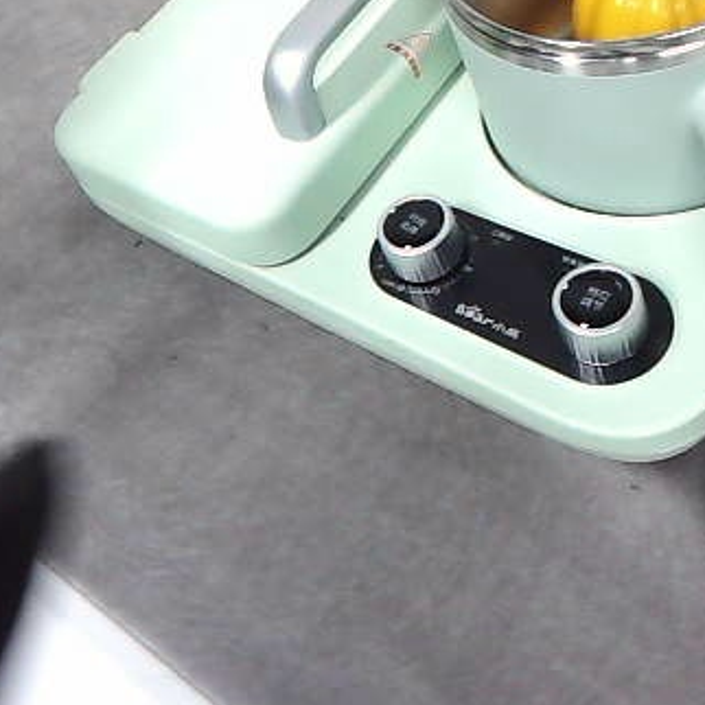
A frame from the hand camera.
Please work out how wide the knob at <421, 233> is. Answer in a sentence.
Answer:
The knob at <421, 233> has a width of 3.2 cm.
